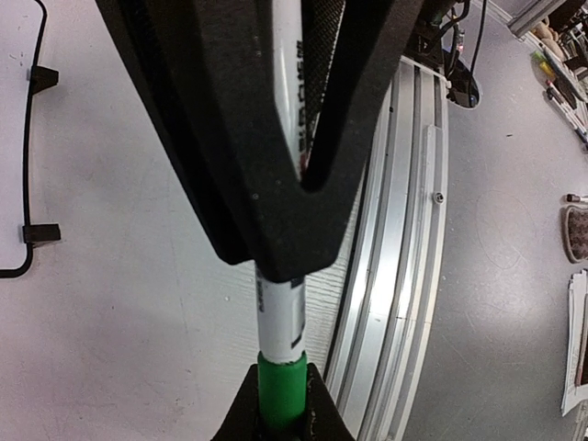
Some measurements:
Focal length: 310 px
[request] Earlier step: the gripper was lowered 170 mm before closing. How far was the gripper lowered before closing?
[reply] 170 mm
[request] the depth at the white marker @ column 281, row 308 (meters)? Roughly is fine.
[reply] roughly 0.06 metres
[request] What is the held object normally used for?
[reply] It is normally used for writing or drawing.
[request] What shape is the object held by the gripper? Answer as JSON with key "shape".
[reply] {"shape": "cylinder"}
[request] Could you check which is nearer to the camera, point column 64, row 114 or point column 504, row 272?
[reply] point column 64, row 114
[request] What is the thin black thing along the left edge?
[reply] A black cable
